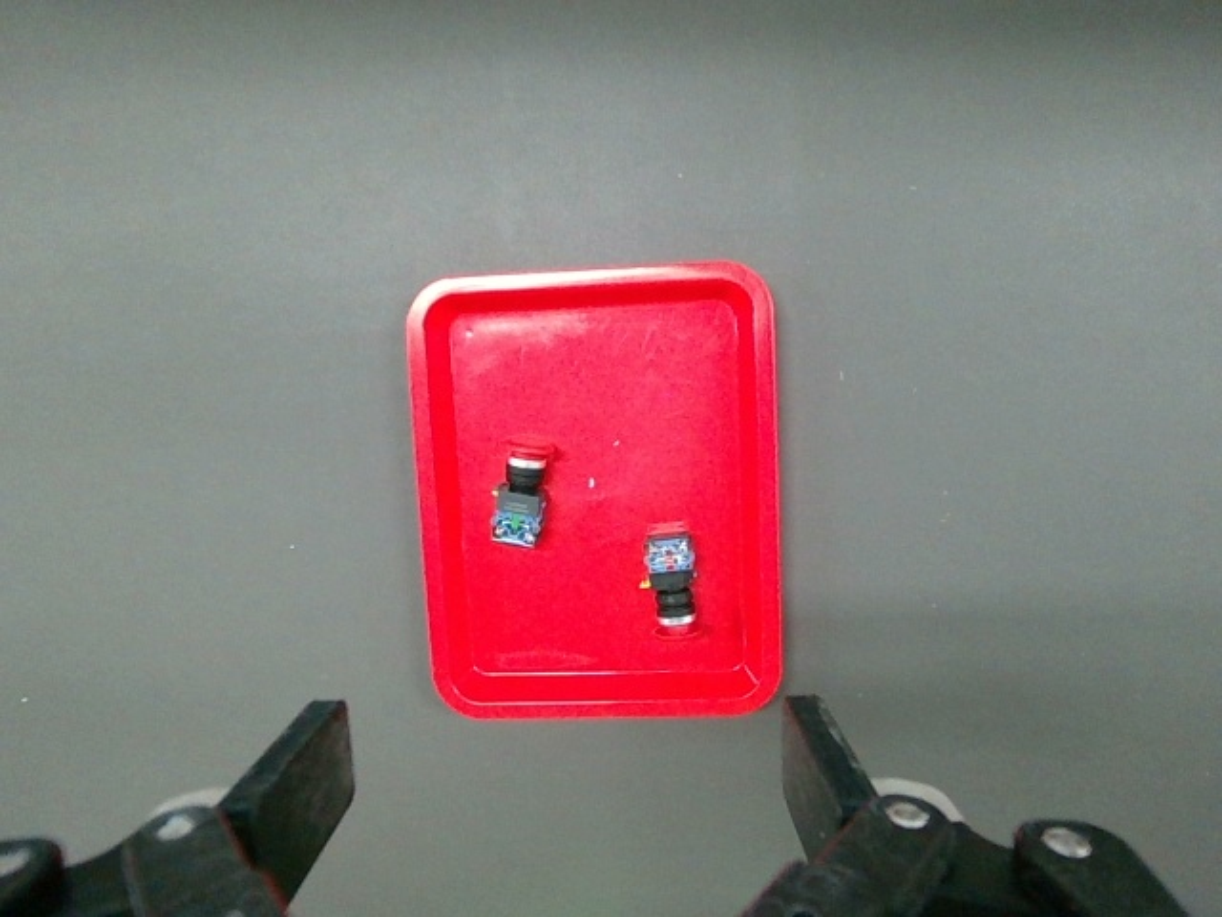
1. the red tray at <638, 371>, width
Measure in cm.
26.7 centimeters
